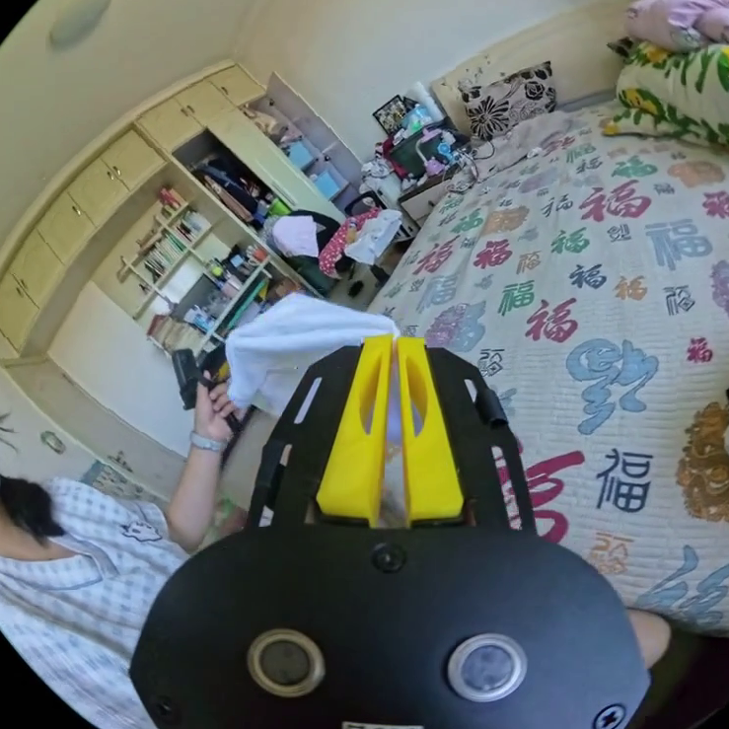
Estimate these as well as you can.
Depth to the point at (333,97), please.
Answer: 1.945 m.
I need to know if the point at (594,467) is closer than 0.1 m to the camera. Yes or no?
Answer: No.
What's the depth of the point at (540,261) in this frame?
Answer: 0.619 m.
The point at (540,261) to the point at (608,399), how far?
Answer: 0.442 m.
